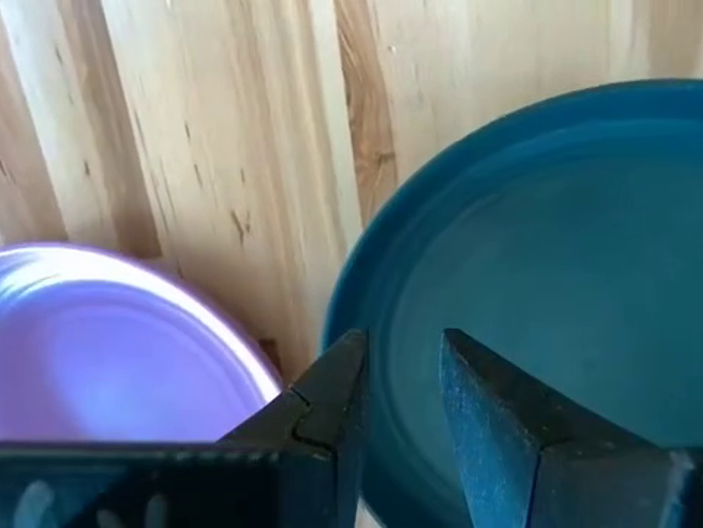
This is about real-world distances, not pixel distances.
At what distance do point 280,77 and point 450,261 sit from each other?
93mm

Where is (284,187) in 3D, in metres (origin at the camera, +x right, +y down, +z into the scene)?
(-0.026, -0.030, 0.188)

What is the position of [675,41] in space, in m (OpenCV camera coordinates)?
(0.104, -0.071, 0.148)

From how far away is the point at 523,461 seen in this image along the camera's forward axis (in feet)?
0.211

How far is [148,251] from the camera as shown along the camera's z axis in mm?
208

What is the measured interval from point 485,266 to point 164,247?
0.134 m

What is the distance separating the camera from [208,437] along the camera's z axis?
0.752ft

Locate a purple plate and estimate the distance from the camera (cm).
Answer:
(72, 345), 22.7 cm

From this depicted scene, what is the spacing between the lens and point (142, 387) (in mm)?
228

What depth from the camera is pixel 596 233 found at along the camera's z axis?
0.537 feet

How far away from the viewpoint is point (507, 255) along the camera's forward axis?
17.2 centimetres

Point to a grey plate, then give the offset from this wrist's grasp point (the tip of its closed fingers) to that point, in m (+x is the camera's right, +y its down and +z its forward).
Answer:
(599,280), offset (0.076, -0.014, 0.059)

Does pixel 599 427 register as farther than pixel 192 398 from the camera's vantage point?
No

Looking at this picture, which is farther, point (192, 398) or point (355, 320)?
point (192, 398)

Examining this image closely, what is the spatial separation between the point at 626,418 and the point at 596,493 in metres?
0.158

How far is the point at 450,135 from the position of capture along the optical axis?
17.0 centimetres

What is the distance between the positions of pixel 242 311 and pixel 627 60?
0.173m

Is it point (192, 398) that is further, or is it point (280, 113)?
point (192, 398)

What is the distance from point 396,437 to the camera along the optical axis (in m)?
0.192
